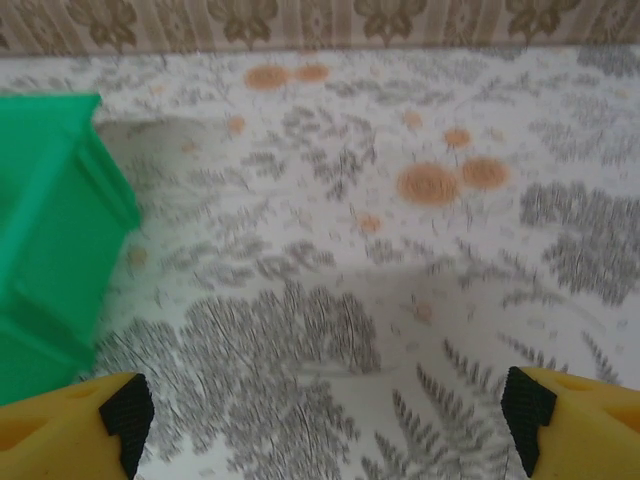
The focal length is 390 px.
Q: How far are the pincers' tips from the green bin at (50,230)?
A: roughly 6.1 in
